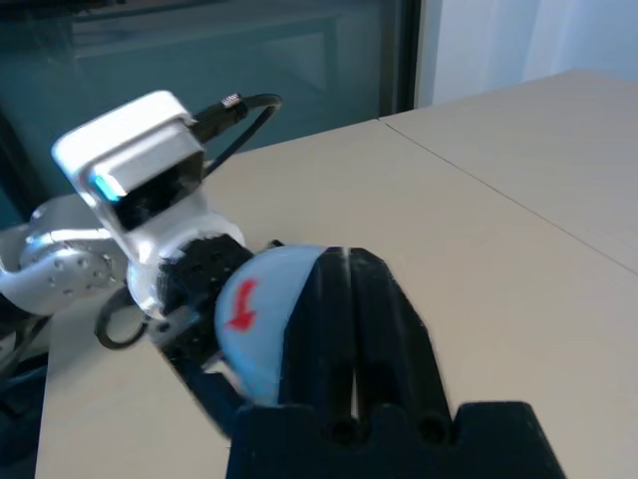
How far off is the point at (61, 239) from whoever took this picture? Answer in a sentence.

The range from the camera to the point at (61, 239) is 27.9 cm.

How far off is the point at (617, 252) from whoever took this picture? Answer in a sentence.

The range from the camera to the point at (617, 252) is 43.9 cm.

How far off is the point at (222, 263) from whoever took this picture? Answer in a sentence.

The range from the camera to the point at (222, 263) is 19.8 cm.

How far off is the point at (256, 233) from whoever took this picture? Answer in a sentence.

The range from the camera to the point at (256, 233) is 54.3 cm.

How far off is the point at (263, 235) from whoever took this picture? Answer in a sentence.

The range from the camera to the point at (263, 235) is 53.6 cm.

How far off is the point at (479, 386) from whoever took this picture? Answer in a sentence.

The range from the camera to the point at (479, 386) is 33.0 cm.

